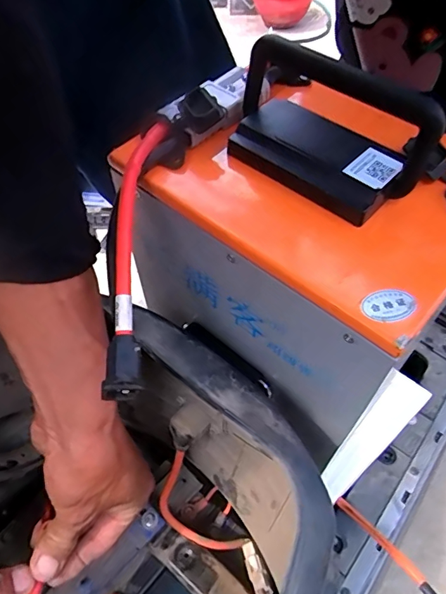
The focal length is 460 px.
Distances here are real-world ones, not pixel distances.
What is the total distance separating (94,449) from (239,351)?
0.136 m

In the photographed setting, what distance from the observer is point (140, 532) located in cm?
44.4

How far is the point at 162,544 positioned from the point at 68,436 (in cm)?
21.1

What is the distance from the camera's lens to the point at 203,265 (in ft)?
1.038

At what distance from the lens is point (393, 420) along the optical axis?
0.534 meters

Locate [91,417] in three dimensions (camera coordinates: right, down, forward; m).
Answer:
(-0.082, 0.075, 0.289)

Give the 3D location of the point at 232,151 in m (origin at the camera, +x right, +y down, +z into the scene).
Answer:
(0.006, -0.096, 0.305)

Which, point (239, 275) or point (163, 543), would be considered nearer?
point (239, 275)

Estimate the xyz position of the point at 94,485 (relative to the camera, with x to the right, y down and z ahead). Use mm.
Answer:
(-84, 123, 301)

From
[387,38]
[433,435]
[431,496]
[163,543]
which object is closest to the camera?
[387,38]

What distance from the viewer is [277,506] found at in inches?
14.02

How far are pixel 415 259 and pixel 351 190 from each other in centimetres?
5.4

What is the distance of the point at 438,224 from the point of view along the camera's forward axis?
0.892 ft

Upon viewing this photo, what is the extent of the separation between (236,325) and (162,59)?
22.4cm

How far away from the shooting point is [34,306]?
0.883ft

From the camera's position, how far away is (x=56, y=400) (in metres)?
0.288

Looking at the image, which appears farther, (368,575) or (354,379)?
(368,575)

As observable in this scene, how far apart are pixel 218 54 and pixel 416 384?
0.418 meters

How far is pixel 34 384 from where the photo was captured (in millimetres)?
289

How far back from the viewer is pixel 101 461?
299 millimetres

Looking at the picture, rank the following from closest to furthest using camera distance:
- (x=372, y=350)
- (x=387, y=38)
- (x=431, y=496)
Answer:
(x=372, y=350) → (x=387, y=38) → (x=431, y=496)

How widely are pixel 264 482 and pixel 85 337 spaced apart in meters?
0.186

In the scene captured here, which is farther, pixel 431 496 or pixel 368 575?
pixel 431 496
